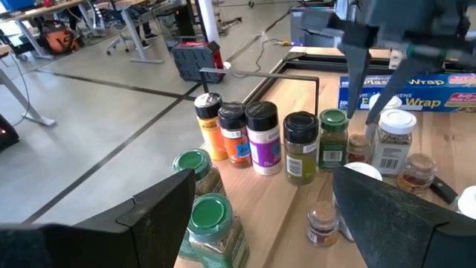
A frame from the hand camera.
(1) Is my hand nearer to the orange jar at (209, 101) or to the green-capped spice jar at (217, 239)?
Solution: the green-capped spice jar
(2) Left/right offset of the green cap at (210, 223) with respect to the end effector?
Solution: 3.6 cm to the left
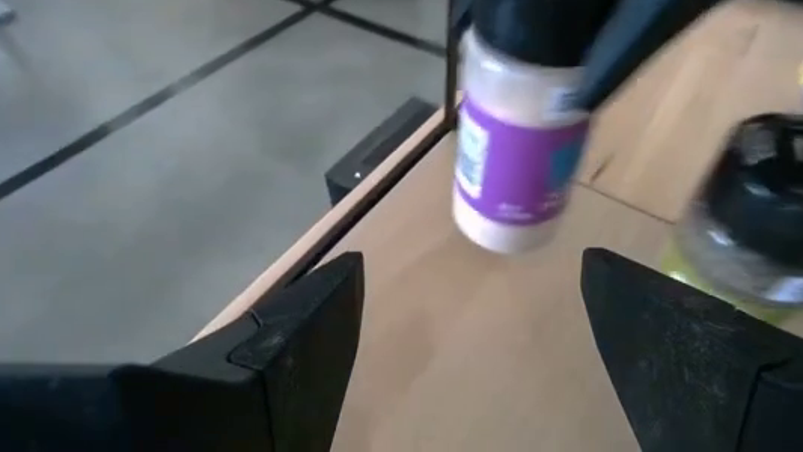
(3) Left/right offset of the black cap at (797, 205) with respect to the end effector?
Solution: 8.5 cm to the right
